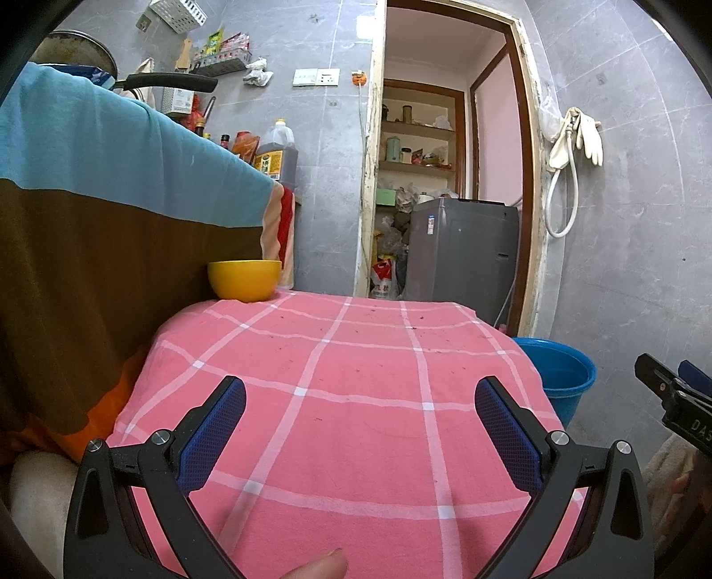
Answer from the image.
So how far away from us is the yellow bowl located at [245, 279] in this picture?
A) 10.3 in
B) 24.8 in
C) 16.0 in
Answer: C) 16.0 in
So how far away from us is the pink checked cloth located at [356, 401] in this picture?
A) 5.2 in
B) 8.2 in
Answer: B) 8.2 in
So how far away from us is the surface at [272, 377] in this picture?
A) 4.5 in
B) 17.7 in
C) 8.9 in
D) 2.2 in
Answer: C) 8.9 in
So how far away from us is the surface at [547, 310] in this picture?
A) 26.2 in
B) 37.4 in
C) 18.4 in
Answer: B) 37.4 in
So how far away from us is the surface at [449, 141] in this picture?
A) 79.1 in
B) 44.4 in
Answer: A) 79.1 in
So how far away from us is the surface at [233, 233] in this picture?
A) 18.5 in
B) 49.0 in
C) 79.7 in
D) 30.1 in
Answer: A) 18.5 in
